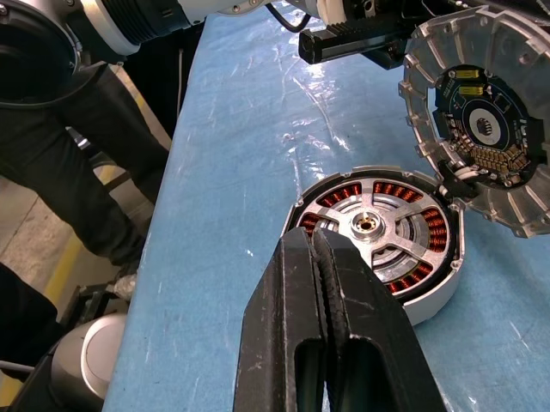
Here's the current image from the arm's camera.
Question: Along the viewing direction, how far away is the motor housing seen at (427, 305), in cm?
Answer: Roughly 15.3 cm.

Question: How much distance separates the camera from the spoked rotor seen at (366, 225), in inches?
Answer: Roughly 7.2 in.

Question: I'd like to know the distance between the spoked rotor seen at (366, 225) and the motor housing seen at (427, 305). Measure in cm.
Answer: Roughly 5.0 cm.

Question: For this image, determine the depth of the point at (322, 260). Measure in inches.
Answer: Roughly 3.2 in.

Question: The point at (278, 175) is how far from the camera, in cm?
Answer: Roughly 27.6 cm.

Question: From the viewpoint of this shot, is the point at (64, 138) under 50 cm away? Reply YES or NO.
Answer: NO.

